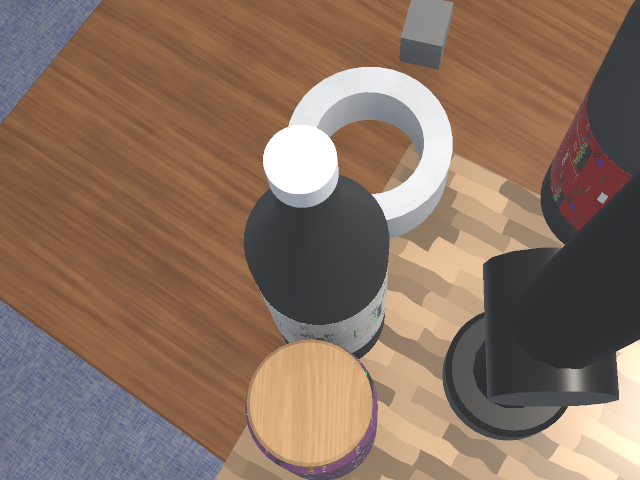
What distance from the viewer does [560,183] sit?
2.024 ft

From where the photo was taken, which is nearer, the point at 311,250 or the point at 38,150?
the point at 311,250

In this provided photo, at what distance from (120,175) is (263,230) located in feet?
0.92

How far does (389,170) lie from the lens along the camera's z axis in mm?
697

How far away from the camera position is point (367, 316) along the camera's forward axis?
54.1 cm

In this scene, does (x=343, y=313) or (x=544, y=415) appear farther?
(x=544, y=415)

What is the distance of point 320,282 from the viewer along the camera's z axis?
0.46 metres

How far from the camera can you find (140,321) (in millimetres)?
675

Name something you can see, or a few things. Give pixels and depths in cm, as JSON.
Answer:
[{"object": "jar", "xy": [313, 409], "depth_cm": 51.8}]

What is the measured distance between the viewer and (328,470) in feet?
1.73

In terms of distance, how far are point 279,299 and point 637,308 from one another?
200 millimetres

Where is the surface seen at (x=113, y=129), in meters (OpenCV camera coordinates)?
(-0.157, -0.084, 0.719)

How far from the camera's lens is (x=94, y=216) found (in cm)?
70.0

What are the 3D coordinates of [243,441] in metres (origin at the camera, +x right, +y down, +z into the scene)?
(-0.052, 0.138, 0.646)

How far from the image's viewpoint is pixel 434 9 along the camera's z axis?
691 millimetres

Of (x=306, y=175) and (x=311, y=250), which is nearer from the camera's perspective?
(x=306, y=175)

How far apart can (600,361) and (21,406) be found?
1.02 meters

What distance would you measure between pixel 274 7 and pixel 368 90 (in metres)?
0.13
